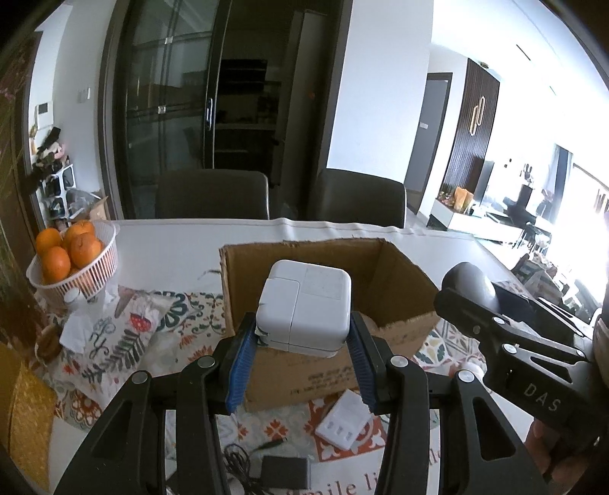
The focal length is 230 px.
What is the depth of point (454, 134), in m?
2.020
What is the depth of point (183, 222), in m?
0.590
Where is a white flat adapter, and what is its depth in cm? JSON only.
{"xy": [345, 419], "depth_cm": 23.3}
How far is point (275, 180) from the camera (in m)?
1.641
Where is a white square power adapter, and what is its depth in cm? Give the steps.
Position in the image: (305, 304)
Edges: (258, 300), (350, 316)
Apparent size = √((350 − 258)² + (316 − 300)²) = 93 px
Physical size ≈ 4.2 cm
Distance = focal length × physical size ÷ apparent size = 230 × 4.2 ÷ 93 = 10.4 cm
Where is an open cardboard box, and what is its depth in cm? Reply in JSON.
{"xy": [400, 274], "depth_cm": 30.4}
